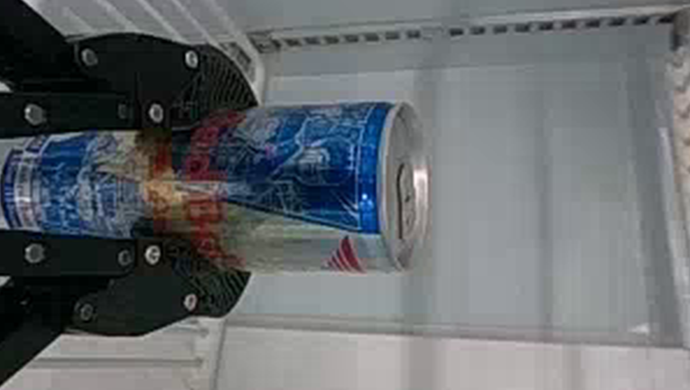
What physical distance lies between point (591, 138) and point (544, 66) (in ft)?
0.198

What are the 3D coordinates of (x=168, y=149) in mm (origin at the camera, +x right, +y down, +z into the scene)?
(-56, -15, 169)

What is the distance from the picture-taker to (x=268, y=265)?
0.167 m

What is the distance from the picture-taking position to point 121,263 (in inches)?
5.33

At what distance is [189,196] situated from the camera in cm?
16.4

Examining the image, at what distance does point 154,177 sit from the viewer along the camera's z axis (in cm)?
17.0

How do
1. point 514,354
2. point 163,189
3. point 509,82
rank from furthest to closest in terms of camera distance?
point 509,82, point 514,354, point 163,189

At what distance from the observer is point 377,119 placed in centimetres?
14.9

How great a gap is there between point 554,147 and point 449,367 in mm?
153

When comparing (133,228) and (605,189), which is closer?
(133,228)

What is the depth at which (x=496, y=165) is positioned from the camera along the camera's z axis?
1.052ft

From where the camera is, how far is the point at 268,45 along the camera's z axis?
359mm

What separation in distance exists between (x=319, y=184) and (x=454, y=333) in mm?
187

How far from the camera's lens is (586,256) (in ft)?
0.942

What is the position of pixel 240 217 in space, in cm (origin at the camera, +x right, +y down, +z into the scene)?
(-3.1, 0.7, 15.8)

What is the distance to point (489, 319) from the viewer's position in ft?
0.964

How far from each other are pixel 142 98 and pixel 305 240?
2.32 inches

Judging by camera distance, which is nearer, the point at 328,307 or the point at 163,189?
the point at 163,189

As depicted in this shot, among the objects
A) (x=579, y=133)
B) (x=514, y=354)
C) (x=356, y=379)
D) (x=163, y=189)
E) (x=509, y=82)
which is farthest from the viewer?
(x=509, y=82)

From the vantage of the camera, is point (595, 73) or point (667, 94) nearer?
point (667, 94)

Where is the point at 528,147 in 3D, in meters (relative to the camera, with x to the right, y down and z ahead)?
(0.120, -0.031, 0.317)

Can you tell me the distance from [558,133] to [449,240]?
0.329ft

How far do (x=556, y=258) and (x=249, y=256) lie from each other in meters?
0.203
